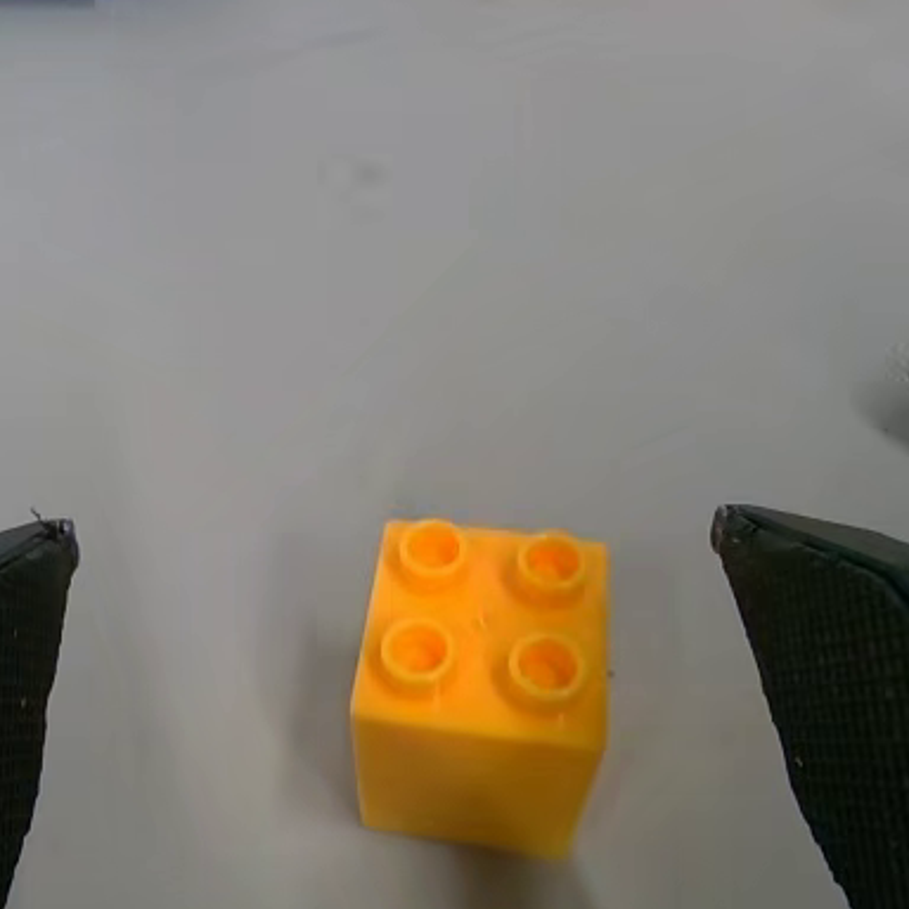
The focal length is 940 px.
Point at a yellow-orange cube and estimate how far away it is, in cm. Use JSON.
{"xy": [484, 680], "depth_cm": 12.0}
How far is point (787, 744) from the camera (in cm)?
8.8
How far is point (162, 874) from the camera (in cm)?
13.4
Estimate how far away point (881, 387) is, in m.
0.195
